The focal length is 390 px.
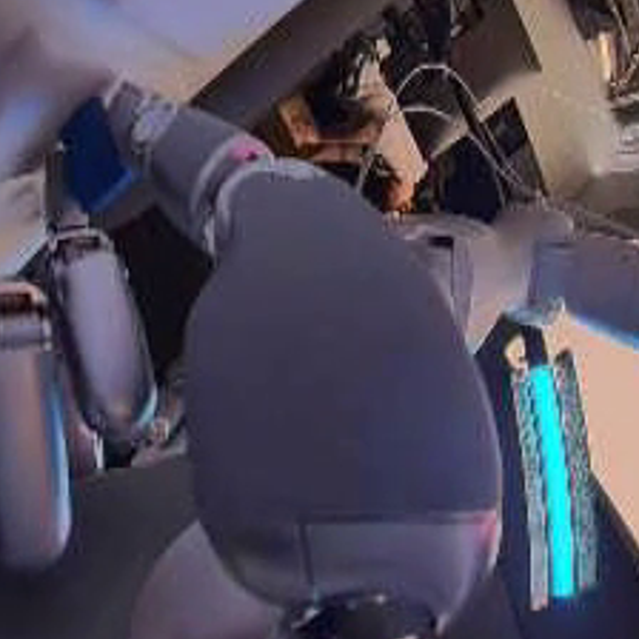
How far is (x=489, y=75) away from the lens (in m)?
1.25

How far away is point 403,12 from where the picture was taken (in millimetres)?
635

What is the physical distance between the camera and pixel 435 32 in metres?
0.63

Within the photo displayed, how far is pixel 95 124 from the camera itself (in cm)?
10.1

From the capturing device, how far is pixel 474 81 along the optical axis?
1276 millimetres

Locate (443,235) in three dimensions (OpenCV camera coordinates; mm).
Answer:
(105, -51, 321)

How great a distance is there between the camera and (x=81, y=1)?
65 millimetres

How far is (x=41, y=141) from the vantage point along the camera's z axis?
0.10 meters

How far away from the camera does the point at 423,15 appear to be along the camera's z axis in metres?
0.63

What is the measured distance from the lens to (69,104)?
0.09 m

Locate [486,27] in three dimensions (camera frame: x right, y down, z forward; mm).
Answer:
(670, -778, 1225)

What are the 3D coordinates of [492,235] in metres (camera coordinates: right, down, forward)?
(0.168, -0.057, 0.363)
